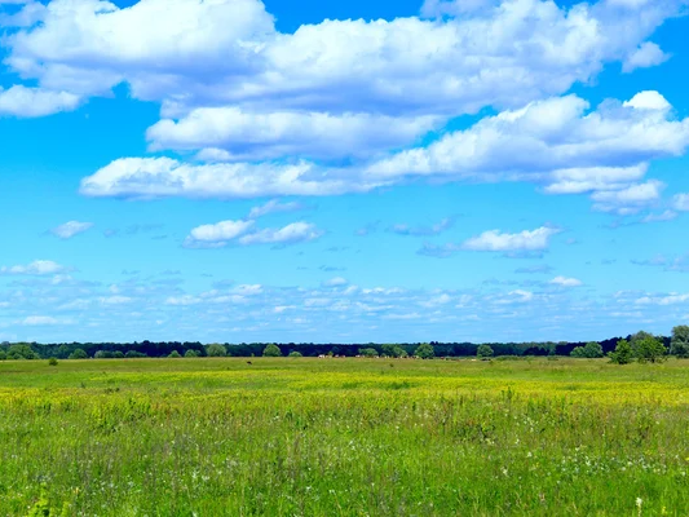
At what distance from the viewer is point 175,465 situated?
13.5m

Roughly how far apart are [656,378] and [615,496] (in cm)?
4464

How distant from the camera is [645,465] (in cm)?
1235

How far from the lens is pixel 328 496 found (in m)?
11.0

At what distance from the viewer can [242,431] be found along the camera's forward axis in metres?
17.6

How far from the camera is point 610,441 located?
15.8 m

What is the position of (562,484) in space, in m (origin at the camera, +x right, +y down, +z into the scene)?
(3.40, 3.51, 11.29)

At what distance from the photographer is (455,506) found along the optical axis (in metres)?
10.6

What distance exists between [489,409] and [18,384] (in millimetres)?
45701

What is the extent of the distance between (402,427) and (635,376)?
135 ft

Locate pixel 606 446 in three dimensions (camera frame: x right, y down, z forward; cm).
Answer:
(544, 391, 1508)

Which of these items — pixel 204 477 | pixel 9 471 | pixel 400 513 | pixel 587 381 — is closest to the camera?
pixel 400 513

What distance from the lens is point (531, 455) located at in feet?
44.4

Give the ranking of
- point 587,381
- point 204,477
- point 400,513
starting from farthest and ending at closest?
point 587,381 → point 204,477 → point 400,513

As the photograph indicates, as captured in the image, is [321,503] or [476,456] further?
[476,456]

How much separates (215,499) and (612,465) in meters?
6.84

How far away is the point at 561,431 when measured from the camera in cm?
1717

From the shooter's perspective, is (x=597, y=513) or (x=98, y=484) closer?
(x=597, y=513)

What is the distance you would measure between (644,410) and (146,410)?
15426mm

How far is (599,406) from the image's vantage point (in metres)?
22.5

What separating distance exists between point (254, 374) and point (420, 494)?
51.8 metres

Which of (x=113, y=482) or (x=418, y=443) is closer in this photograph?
(x=113, y=482)

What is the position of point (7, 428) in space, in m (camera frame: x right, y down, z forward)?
(-9.54, 4.81, 20.26)
